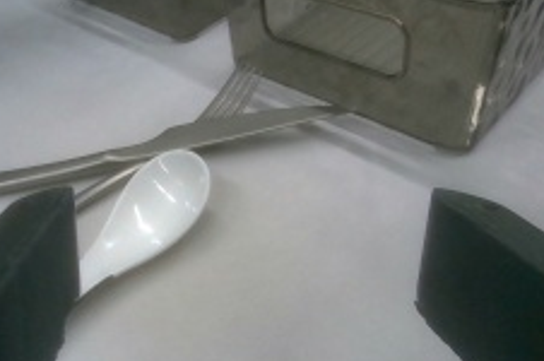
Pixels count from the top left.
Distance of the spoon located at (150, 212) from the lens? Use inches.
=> 9.4 in
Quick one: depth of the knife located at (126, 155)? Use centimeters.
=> 27.3 cm
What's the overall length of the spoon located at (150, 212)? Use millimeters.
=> 67 mm
